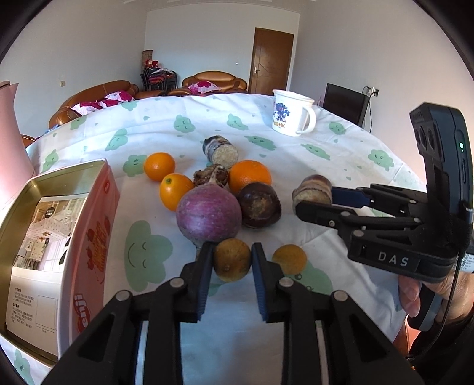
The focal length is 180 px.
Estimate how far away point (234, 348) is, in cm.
8.7
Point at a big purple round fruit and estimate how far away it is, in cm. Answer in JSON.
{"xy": [209, 214], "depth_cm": 11.6}
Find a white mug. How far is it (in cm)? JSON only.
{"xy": [292, 112], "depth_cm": 33.8}
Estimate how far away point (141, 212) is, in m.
0.167
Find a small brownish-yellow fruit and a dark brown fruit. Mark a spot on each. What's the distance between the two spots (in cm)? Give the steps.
Small brownish-yellow fruit: at (232, 265), depth ≈ 10.6 cm
Dark brown fruit: at (259, 204), depth ≈ 15.4 cm
Gap in the image plane ≈ 4.3 cm
Depth gap = 15.4 - 10.6 = 4.8 cm
Total distance = √(gap in the image plane² + depth gap²) = √(4.3² + 4.8²) = 6.4 cm
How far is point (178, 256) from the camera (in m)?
0.137
